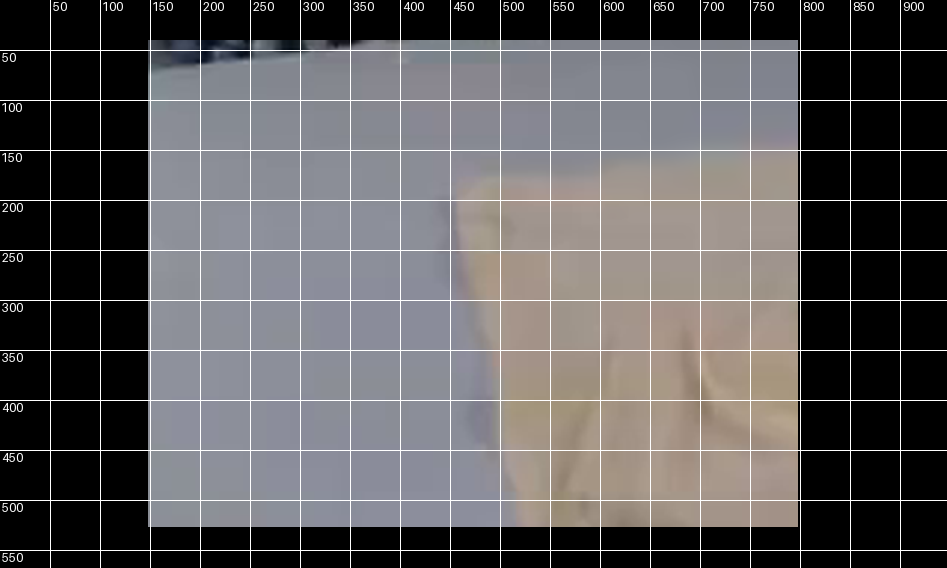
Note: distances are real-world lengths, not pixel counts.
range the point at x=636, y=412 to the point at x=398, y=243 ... 16 cm
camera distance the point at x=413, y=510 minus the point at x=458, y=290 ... -11 cm
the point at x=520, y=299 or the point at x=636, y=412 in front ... the point at x=636, y=412
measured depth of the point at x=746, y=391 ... 30 cm
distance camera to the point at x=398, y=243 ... 42 cm
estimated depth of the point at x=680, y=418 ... 29 cm
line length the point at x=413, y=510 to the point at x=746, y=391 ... 11 cm
